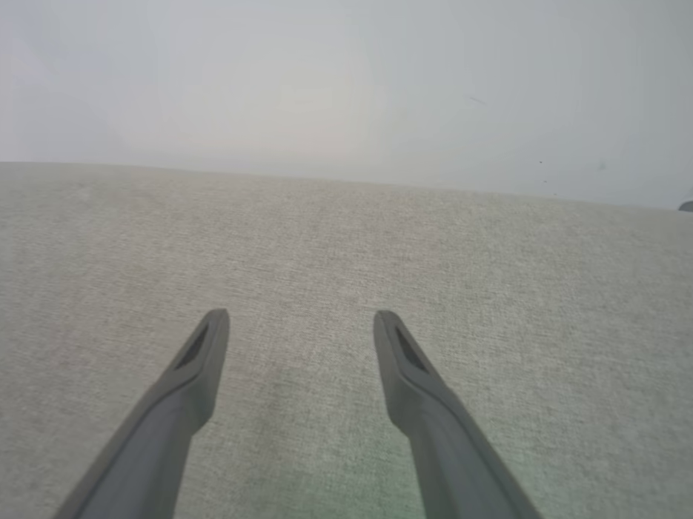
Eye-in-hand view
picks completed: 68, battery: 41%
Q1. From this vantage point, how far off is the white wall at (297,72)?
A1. Close to 16.4 inches.

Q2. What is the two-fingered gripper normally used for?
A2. Grasping and holding objects

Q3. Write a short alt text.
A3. Two grey gripper fingers reach over a speckled grey surface in front of a pale wall.

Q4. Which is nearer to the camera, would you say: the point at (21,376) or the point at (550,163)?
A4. The point at (21,376), by the look of it.

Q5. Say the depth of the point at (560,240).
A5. About 9.7 inches.

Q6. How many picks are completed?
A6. 68 picks

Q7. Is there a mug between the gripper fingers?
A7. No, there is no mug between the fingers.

